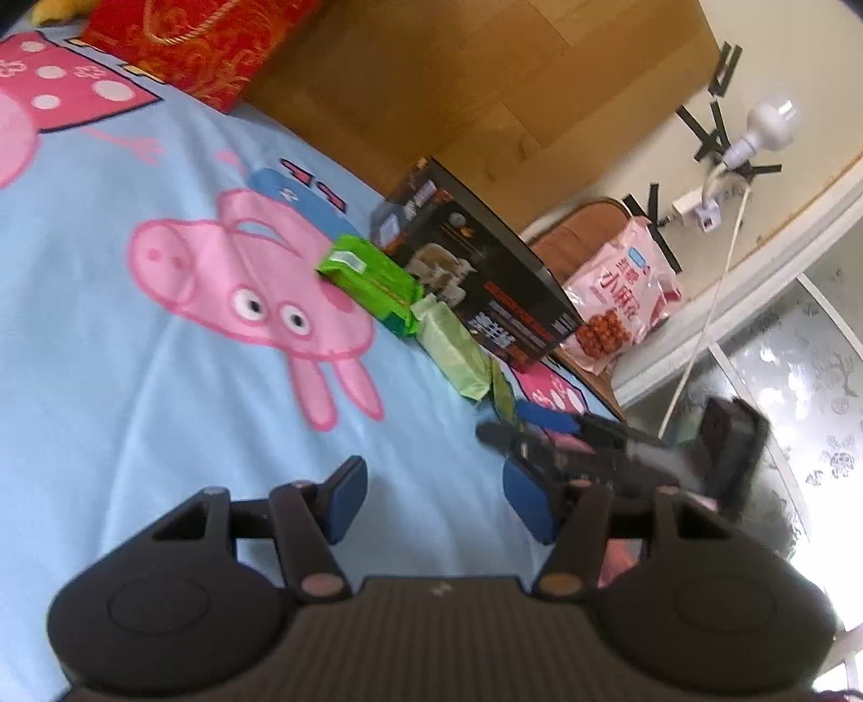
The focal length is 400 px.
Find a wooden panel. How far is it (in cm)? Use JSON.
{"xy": [458, 92], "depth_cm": 37.6}
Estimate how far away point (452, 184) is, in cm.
35.8
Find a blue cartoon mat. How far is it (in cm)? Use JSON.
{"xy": [134, 378], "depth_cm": 11.1}
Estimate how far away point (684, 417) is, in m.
0.685
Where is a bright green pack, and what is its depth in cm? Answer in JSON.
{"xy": [371, 281], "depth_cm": 24.3}
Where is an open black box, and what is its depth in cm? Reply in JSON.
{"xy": [486, 287], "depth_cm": 31.6}
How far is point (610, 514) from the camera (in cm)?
8.4
